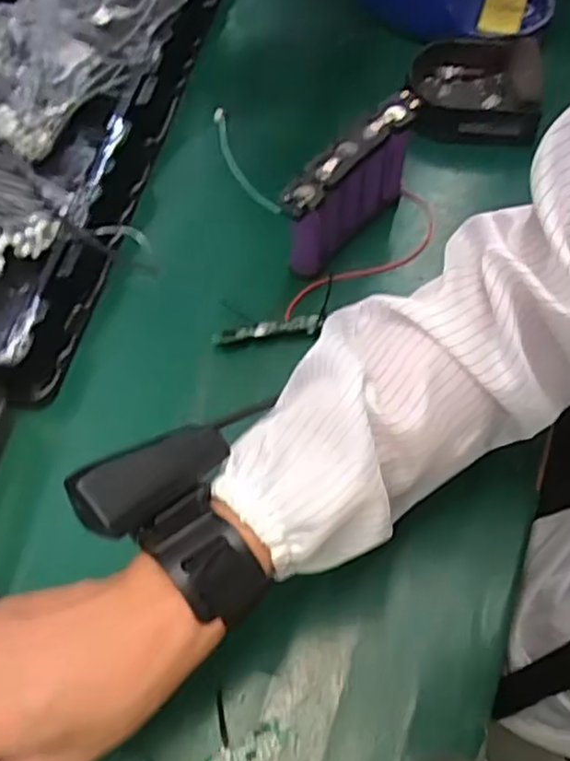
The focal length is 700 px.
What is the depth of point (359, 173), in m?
0.459
